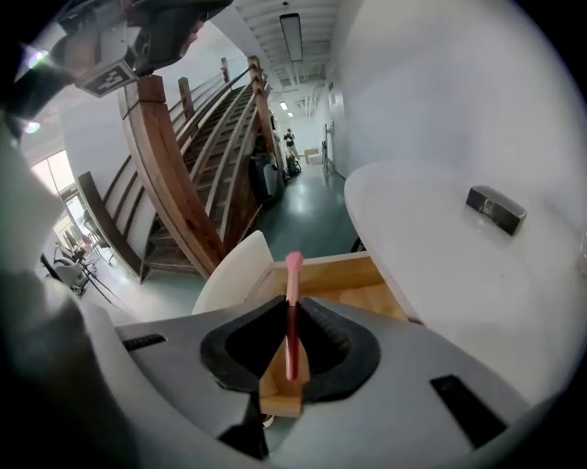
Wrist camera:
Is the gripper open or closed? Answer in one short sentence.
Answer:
The gripper is closed around an object.
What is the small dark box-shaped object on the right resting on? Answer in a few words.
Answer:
On the white table
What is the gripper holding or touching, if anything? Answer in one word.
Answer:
Brush
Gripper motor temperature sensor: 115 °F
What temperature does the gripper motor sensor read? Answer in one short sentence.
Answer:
The gripper motor sensor reads 115 °F.
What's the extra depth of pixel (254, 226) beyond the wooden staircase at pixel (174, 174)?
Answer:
about 4.1 ft
